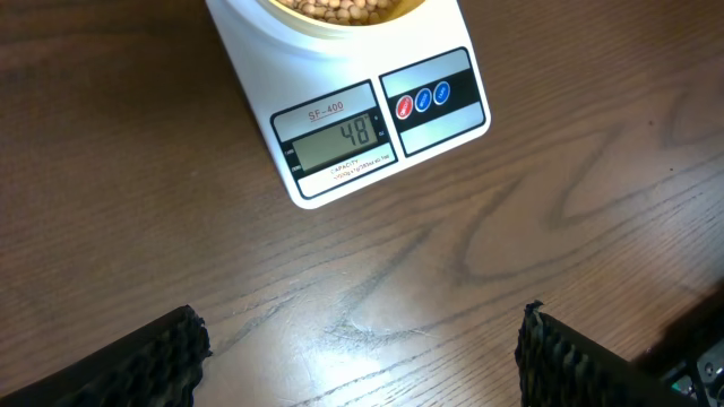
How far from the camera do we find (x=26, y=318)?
0.662 ft

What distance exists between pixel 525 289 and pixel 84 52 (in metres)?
0.335

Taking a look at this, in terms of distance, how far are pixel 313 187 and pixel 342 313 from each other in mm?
90

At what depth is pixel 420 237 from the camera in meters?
0.265

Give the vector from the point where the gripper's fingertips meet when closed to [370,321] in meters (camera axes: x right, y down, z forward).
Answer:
(0.004, 0.049, 0.161)

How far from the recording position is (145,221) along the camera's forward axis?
0.710 ft

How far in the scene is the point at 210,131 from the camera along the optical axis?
225 mm

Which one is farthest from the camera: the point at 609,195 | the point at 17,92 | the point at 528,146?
the point at 609,195

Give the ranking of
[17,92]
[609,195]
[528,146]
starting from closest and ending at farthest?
[17,92] < [528,146] < [609,195]

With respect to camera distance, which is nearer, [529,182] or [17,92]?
[17,92]

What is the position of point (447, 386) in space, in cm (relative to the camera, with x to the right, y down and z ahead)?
(6.1, 13.7, 27.3)

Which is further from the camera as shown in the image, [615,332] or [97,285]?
[615,332]

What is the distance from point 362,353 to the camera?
255mm

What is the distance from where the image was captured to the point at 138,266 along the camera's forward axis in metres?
0.216

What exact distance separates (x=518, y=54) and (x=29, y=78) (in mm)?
317

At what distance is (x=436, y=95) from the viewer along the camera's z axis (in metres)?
0.244

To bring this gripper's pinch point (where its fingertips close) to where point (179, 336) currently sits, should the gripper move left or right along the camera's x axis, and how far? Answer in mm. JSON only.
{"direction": "left", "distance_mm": 46}

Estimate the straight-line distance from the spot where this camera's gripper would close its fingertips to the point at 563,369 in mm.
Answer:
48

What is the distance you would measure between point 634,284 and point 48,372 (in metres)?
0.433

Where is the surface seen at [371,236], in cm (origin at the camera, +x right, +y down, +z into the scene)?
(0.4, 2.3, 25.5)

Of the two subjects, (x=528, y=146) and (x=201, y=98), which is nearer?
(x=201, y=98)

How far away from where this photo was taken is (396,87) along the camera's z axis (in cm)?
23.5

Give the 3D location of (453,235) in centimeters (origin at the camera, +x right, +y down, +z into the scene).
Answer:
(6.4, 2.4, 27.2)

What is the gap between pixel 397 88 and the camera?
23.5 centimetres

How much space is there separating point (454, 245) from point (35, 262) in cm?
25.9

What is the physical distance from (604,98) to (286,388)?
33.6 cm

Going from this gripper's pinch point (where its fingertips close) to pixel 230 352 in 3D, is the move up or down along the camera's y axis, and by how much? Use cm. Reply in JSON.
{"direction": "down", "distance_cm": 6.0}
